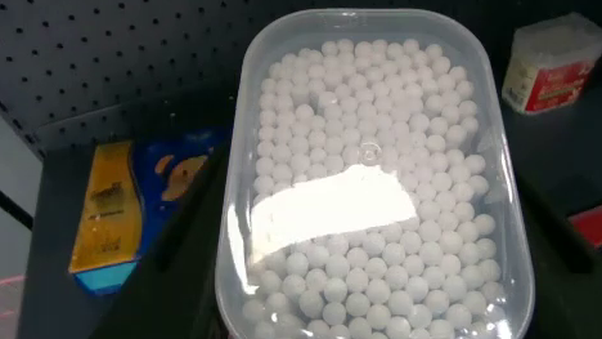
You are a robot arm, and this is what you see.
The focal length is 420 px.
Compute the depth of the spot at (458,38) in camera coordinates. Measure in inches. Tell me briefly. Roughly 4.6 in from the viewpoint.
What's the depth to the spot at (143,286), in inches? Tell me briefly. About 3.5 in.
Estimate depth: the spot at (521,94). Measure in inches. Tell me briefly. Somewhere near 18.2 in.
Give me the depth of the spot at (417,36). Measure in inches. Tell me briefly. Somewhere near 4.8 in.
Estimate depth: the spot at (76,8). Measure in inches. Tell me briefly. Depth: 17.0 in.
